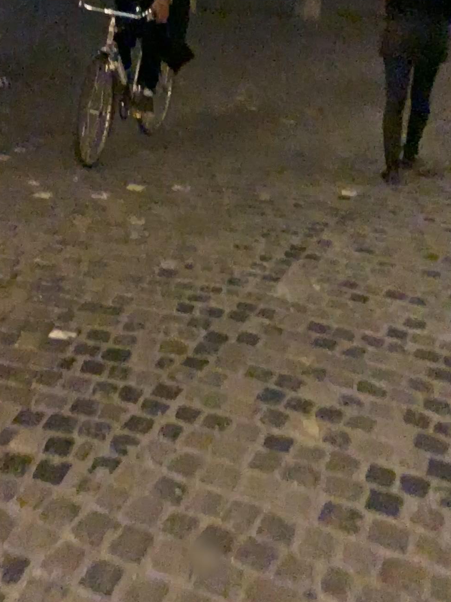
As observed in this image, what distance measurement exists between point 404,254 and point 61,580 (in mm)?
2413

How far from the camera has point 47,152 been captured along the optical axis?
16.0 feet

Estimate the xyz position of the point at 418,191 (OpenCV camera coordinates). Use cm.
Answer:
(117, -66, 449)

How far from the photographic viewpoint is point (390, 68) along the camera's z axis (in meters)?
4.35

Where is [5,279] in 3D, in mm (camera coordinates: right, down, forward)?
(-894, -89, 3006)

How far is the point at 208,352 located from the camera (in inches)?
100

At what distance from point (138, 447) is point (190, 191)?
8.02 ft

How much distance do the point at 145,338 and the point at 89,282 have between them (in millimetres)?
530

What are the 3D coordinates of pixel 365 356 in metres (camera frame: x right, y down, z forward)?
(0.49, 0.19, 2.60)

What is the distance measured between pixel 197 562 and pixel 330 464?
52 centimetres

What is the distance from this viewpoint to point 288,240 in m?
3.61

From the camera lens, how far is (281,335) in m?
2.70

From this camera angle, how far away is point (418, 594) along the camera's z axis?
63.8 inches

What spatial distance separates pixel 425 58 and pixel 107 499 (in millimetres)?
3500

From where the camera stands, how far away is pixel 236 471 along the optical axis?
1976 mm

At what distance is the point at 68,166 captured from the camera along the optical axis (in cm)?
460

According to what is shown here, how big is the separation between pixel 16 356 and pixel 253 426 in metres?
0.84

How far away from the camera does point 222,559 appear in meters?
1.68
